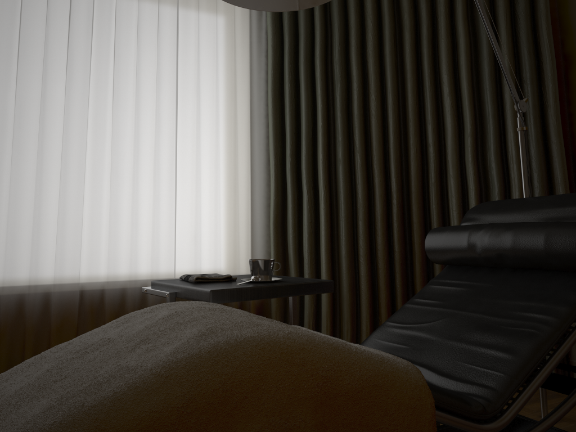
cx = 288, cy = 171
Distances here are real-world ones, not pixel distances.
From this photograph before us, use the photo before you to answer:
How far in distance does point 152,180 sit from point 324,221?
93 cm

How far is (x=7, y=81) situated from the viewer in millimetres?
2349

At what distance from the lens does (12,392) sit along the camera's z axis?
93 cm

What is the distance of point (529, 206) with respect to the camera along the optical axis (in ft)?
5.24

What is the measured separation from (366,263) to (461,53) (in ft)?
3.91

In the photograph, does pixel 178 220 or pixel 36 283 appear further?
pixel 178 220

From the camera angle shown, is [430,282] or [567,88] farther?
[567,88]

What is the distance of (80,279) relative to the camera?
2.40 metres

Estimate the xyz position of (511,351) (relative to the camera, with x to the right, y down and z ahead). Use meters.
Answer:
(0.52, 0.42, 1.17)

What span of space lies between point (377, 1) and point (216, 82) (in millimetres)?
1002

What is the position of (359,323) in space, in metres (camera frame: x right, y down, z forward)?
(0.37, 0.79, 2.58)

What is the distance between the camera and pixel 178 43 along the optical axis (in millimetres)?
2773

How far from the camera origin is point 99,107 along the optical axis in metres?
2.52

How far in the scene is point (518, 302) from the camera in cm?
134

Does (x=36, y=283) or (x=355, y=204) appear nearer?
(x=36, y=283)

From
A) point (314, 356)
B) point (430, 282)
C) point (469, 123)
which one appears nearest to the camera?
point (314, 356)

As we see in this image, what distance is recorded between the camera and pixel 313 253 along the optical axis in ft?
8.69

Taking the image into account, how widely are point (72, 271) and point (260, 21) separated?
1.75 m

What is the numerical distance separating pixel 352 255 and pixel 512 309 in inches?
50.8

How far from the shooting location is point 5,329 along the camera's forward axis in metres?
2.20

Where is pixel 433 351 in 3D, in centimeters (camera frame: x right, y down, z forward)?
(39, 48, 133)

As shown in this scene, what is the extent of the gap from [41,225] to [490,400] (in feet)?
6.70

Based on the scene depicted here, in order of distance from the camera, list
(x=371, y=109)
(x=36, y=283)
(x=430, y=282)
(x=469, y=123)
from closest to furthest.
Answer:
(x=430, y=282) < (x=36, y=283) < (x=469, y=123) < (x=371, y=109)
